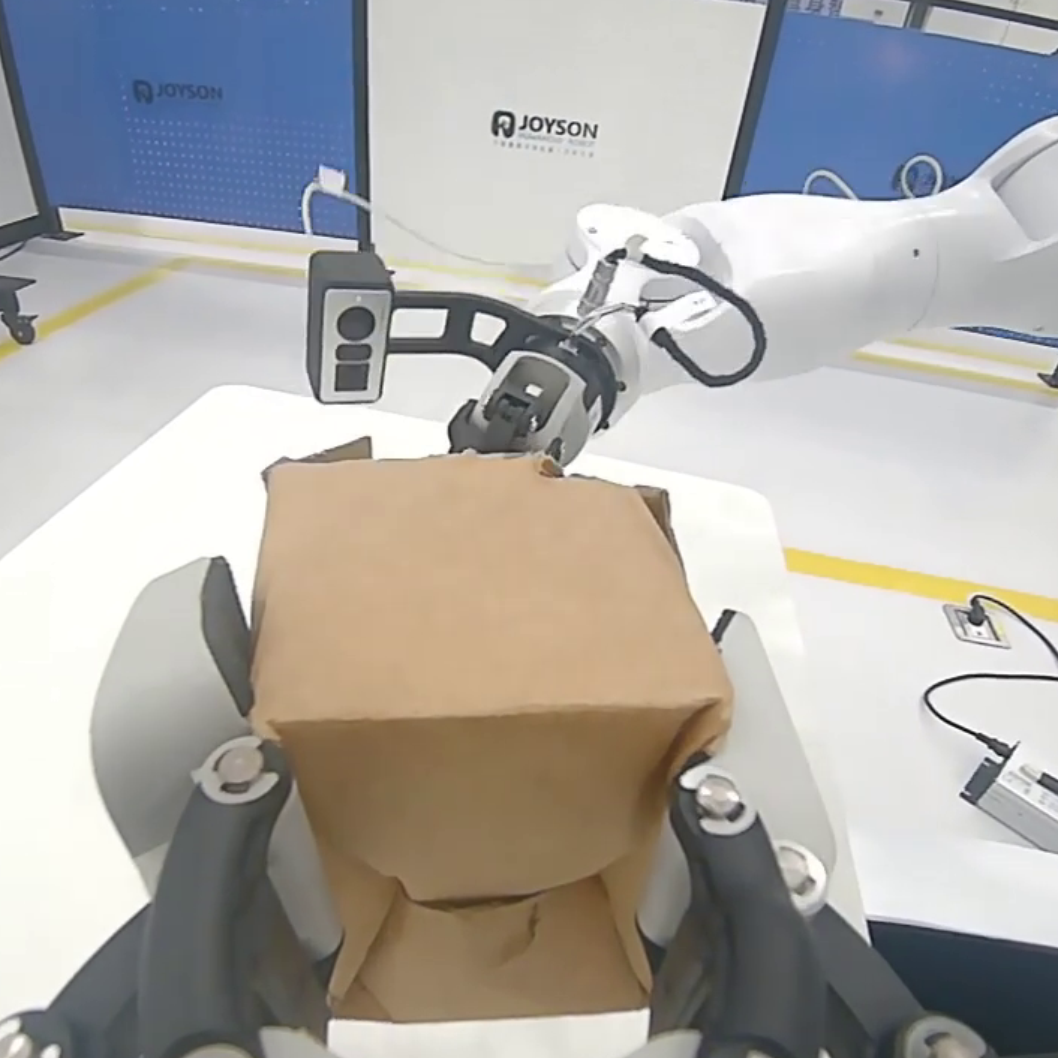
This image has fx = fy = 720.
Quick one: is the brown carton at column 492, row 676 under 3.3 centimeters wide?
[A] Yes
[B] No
[B] No
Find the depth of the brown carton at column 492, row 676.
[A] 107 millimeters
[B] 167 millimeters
[A] 107 millimeters
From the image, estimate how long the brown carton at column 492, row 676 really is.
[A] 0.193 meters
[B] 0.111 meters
[B] 0.111 meters
